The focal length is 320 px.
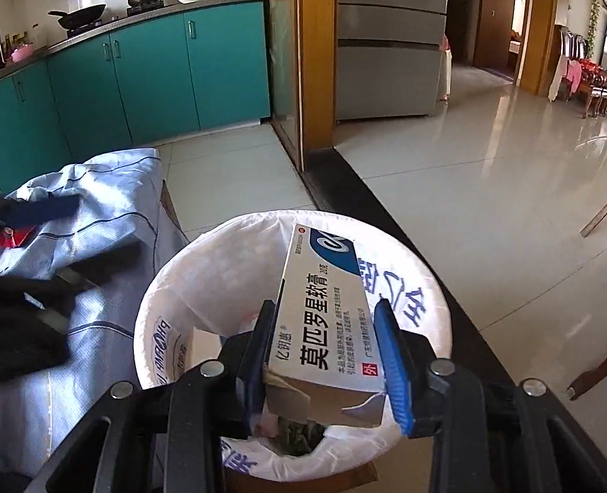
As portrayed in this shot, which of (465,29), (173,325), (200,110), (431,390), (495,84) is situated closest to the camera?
(431,390)

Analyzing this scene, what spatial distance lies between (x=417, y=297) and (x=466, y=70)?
4278mm

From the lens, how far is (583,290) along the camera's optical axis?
800 mm

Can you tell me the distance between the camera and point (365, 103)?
170.8 centimetres

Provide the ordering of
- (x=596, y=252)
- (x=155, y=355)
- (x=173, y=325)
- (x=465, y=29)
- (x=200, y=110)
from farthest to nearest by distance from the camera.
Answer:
1. (x=465, y=29)
2. (x=200, y=110)
3. (x=596, y=252)
4. (x=173, y=325)
5. (x=155, y=355)

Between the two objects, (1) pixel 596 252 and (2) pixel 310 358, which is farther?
(1) pixel 596 252

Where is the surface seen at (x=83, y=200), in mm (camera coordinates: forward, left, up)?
(393, 338, 65)

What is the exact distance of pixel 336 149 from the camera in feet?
5.099

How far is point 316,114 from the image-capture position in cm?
131.6

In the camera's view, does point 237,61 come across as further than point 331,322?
Yes

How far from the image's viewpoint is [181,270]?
1.085 ft

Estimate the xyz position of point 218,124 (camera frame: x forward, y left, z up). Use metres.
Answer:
(1.730, 0.515, 0.719)

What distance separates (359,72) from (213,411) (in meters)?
1.839

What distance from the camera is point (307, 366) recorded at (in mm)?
91

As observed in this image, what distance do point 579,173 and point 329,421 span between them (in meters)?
2.251

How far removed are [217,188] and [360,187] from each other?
0.614 m

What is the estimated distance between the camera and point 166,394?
7.3 centimetres

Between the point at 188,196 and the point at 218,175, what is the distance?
0.603 ft

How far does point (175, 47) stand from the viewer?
134.4 centimetres

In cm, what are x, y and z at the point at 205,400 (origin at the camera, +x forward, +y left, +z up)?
(6.6, 2.4, -3.7)

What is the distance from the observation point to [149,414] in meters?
0.066

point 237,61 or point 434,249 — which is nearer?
point 434,249

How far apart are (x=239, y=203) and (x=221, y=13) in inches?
42.15
